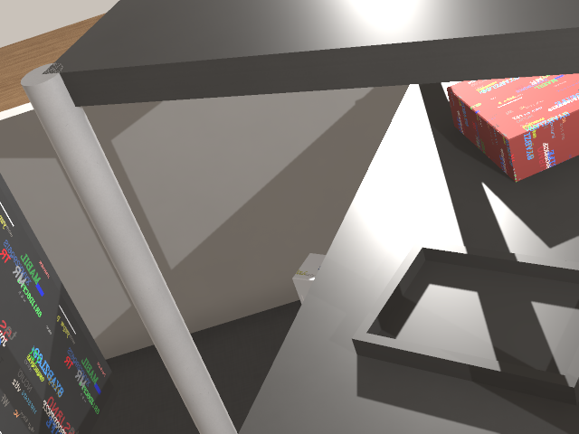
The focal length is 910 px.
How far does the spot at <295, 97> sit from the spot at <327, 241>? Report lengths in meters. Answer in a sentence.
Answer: The distance is about 0.190 metres.
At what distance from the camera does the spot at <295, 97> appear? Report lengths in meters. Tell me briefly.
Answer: Depth: 0.937 metres.
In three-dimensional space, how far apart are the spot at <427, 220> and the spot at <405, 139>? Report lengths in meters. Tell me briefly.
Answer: 0.119 metres
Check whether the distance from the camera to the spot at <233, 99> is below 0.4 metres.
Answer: Nope
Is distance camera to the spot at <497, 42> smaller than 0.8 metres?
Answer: Yep
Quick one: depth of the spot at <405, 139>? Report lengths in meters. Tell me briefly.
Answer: Looks like 0.771 metres.
